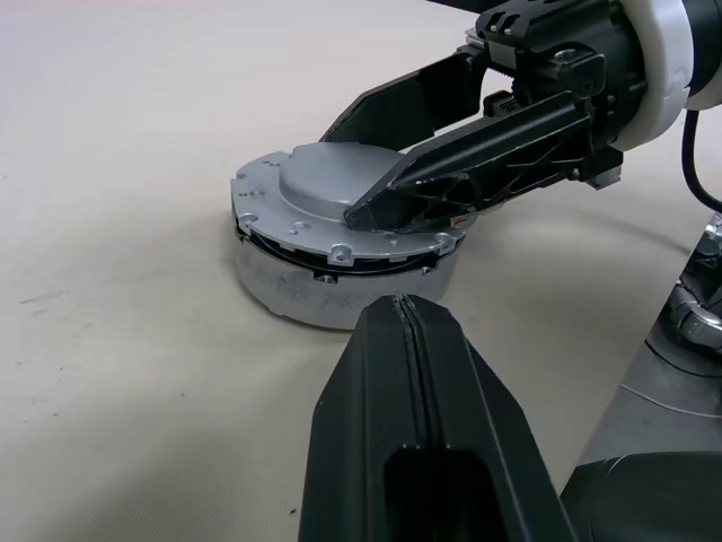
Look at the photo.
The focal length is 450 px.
Question: What's the camera-distance offset of the point at (59, 350) beyond the point at (402, 342)?
A. 6.0 centimetres B. 14.6 centimetres C. 9.4 centimetres D. 22.7 centimetres
Answer: A

Question: From this vantage point, how far off is the motor housing at (290, 296)?
A. 24.6 centimetres B. 14.5 centimetres
Answer: B

Question: Compute the depth of the point at (536, 286) in camera coordinates.
A. 8.8 centimetres B. 18.2 centimetres C. 4.3 centimetres
Answer: B

Question: How far from the camera would you say the point at (615, 49) is?
A. 26.4 centimetres B. 12.8 centimetres C. 54.4 centimetres
Answer: B

Question: Is the gap between the camera and the point at (623, 224) smaller than 33 centimetres?
A. Yes B. No
Answer: A

